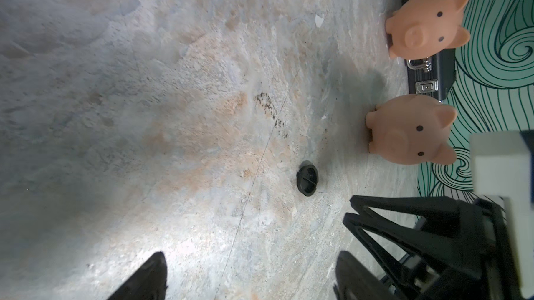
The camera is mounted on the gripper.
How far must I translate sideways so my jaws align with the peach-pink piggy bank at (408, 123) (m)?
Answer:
right: 0.233m
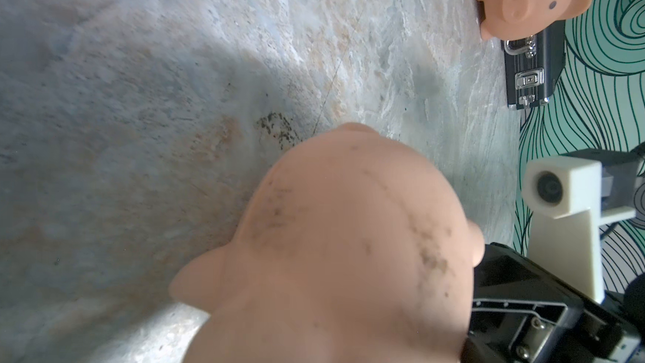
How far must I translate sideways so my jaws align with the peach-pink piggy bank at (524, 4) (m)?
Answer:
right: 0.221m
